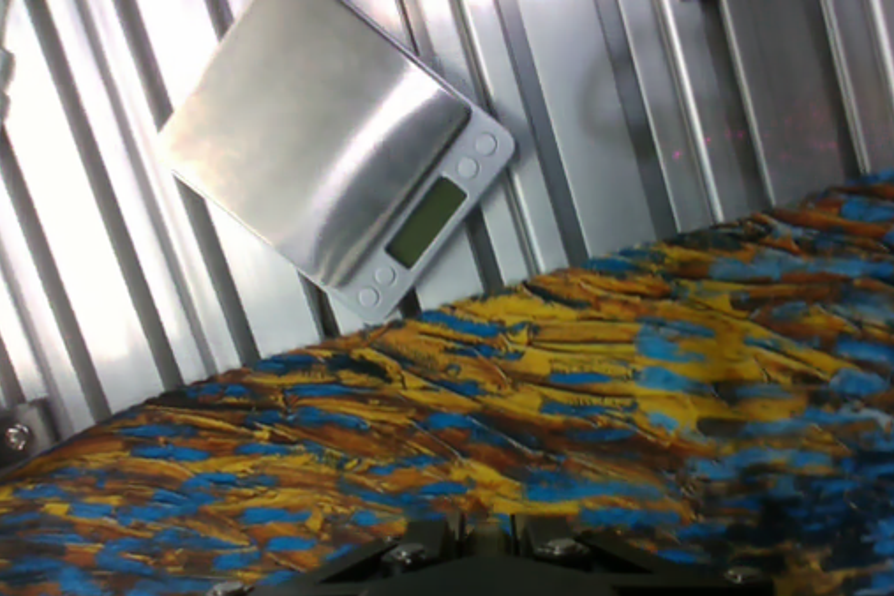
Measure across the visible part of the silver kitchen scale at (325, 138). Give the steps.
Real size ≈ 12.0 cm
Edges: (216, 54), (449, 235)
Size in the image = √((449 - 216)² + (235 - 54)²) = 295 px
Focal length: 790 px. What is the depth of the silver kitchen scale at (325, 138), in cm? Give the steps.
Depth = focal length × real size / size in the image = 790 × 12.0 / 295 = 32.1 cm
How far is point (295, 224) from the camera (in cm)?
34.1
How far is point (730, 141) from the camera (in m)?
0.34
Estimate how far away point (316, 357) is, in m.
0.36
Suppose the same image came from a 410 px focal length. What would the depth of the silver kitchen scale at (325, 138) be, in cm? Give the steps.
Depth = focal length × real size / size in the image = 410 × 12.0 / 295 = 16.7 cm
